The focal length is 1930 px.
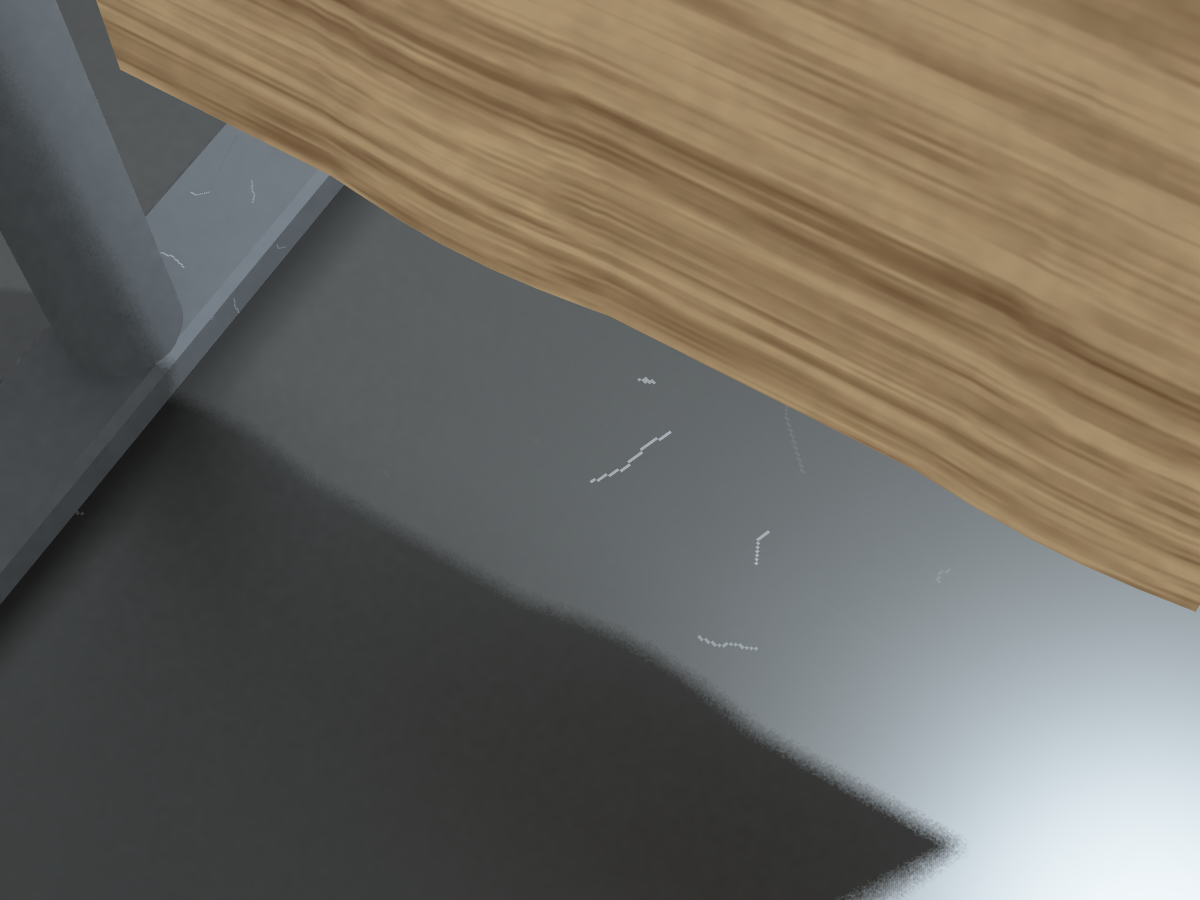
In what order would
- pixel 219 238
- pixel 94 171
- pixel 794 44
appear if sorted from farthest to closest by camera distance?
pixel 219 238 → pixel 94 171 → pixel 794 44

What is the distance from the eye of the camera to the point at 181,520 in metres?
0.409

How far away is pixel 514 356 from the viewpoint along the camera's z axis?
42.5 cm

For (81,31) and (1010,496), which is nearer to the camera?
(1010,496)

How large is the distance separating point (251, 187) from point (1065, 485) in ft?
0.850

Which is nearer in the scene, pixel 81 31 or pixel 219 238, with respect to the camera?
pixel 219 238

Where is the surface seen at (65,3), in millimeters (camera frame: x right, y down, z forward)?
(-133, -111, 480)

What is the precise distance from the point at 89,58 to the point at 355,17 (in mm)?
264

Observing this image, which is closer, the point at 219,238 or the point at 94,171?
the point at 94,171

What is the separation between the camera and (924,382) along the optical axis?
22.3 cm

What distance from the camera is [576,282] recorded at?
248 millimetres

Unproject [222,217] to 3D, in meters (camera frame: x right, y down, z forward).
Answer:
(-0.084, -0.052, 0.432)

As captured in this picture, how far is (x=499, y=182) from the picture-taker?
23.8 cm

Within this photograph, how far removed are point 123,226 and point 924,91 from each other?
0.753 ft

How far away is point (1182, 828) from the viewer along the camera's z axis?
0.369 meters

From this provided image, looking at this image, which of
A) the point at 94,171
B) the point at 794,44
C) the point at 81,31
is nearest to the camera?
the point at 794,44

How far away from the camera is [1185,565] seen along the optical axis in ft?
0.727

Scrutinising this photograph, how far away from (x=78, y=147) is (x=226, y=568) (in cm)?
9.6

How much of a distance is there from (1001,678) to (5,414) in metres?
0.214

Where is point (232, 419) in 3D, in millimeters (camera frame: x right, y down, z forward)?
(-80, -7, 420)

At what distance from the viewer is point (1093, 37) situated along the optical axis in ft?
0.551

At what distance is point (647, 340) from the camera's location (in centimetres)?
42.6

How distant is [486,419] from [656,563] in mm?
50
